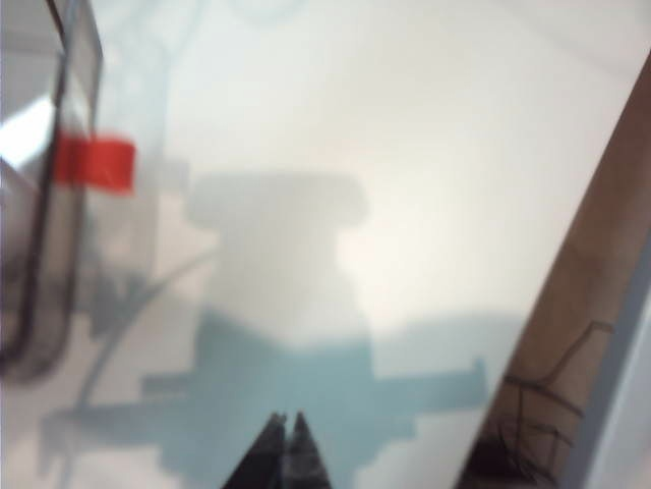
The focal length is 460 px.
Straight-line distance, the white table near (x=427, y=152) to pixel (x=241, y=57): 10.6 centimeters.
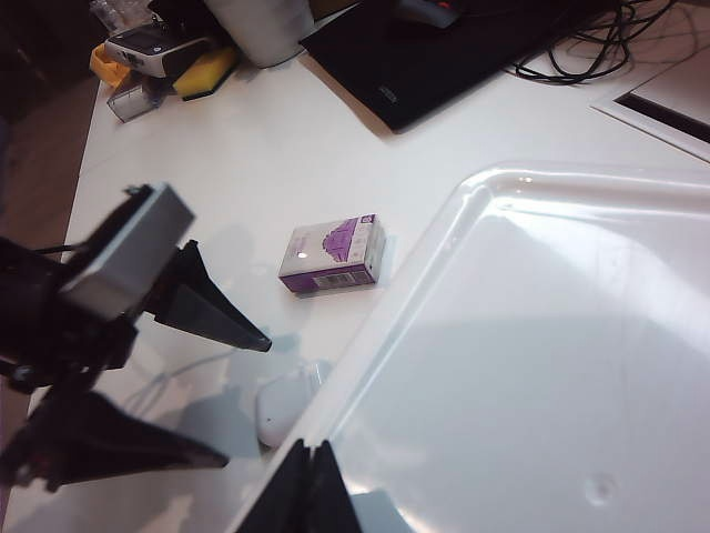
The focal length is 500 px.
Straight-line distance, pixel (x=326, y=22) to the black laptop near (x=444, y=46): 34.7 centimeters.
